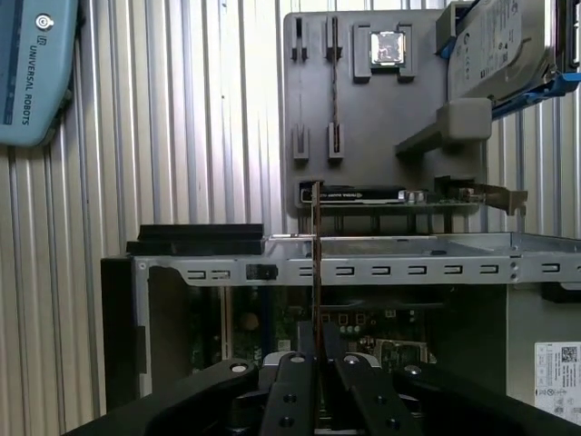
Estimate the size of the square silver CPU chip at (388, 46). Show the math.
Real size ≈ 3.5 cm
Endpoints: (388, 31), (388, 66)
Size in pixels = 66 - 31 = 35 px
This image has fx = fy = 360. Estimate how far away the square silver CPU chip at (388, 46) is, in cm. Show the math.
Distance from the camera = focal length * real size / size in pixels = 360 * 3.5 / 35 = 36.0 cm
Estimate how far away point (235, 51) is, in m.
0.383
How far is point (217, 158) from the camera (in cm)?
38.7
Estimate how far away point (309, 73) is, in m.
0.376
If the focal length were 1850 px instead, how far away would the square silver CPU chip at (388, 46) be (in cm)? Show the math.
Distance from the camera = focal length * real size / size in pixels = 1850 * 3.5 / 35 = 185.0 cm
